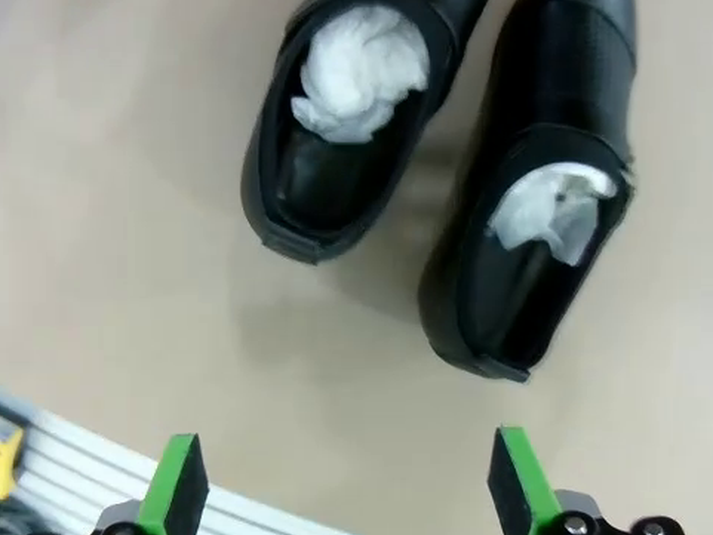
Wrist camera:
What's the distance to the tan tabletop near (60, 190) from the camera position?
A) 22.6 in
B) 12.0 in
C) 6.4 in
B) 12.0 in
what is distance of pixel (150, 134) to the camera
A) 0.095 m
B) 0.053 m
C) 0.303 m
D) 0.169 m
C) 0.303 m
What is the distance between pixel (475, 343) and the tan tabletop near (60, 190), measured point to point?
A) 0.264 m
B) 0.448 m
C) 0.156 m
A) 0.264 m
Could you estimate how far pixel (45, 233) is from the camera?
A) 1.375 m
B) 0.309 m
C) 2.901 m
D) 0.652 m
B) 0.309 m
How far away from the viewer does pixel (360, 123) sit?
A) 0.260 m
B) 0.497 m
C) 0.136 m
A) 0.260 m
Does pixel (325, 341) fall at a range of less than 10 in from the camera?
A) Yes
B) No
B) No
